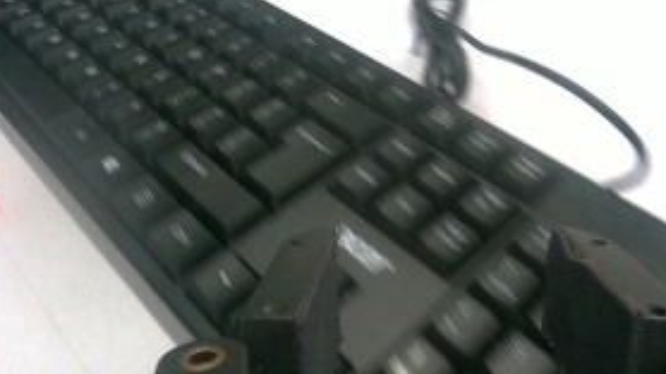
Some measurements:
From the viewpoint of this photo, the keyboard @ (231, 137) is 19 cm away.
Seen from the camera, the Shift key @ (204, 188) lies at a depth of 18 cm.
